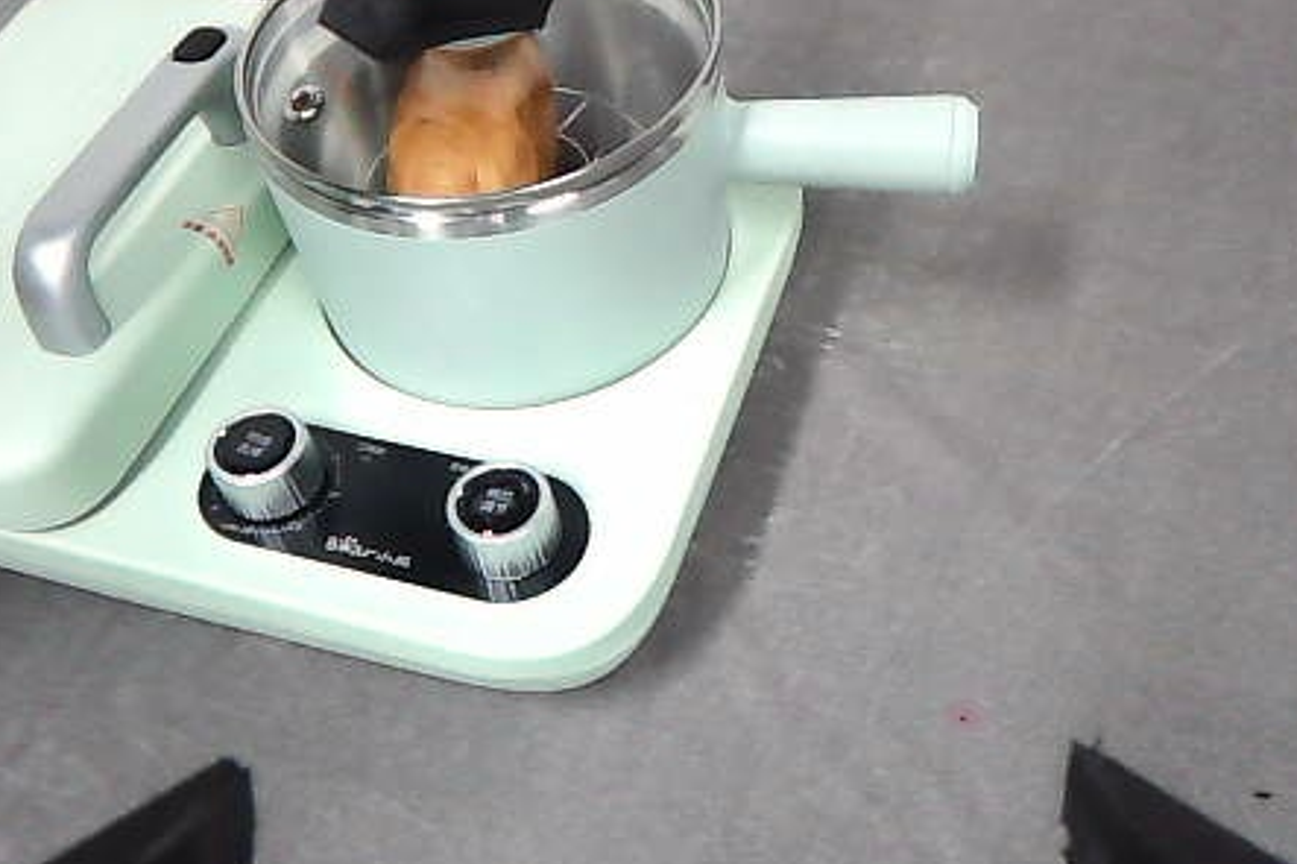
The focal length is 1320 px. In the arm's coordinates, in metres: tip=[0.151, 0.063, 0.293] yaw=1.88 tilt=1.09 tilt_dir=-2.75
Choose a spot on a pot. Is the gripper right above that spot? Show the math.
Pot: at (510, 311)
Where the gripper would land: below the picture
Gap right in the picture ≈ -0.072 m
Gap up in the picture ≈ 0.252 m
Picture right, in the arm's axes = (cos(yaw), sin(yaw)) = (cos(1.88), sin(1.88)) = (-0.304, 0.953)
Picture up, in the arm's axes = (-sin(yaw), cos(yaw)) = (-0.953, -0.304)
Move = gap right · picture right + gap up · picture up = -0.072 · (-0.304, 0.953) + 0.252 · (-0.953, -0.304) = (-0.218, -0.145) m
Goal = tip + move = (0.151, 0.063) + (-0.218, -0.145) = (-0.067, -0.082) m
Length of the move = √((-0.218)² + (-0.145)²) = 0.262 m
Lined up (within 0.02 m)? 0.262 ≥ 0.02, so no
